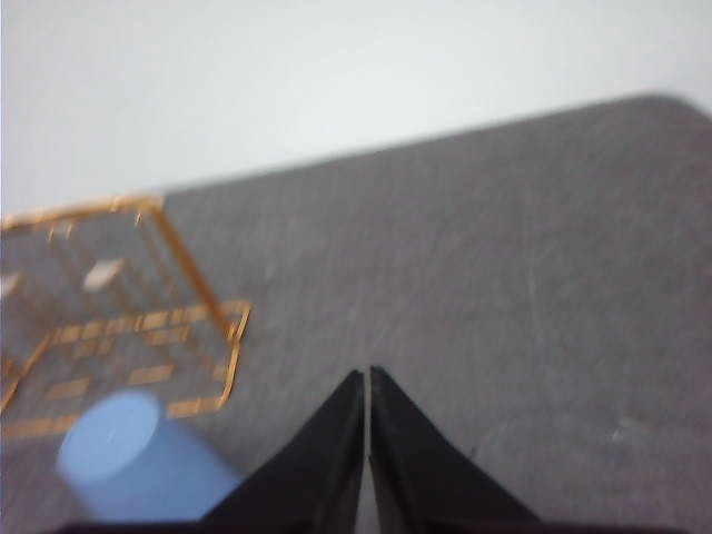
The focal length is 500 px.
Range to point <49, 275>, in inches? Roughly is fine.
26 in

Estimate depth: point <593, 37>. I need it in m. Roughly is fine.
0.67 m

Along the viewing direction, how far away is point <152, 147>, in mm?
767 mm

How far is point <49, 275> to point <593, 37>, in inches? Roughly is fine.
31 in

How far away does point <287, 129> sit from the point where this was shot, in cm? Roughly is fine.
75 cm

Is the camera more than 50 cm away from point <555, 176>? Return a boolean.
True

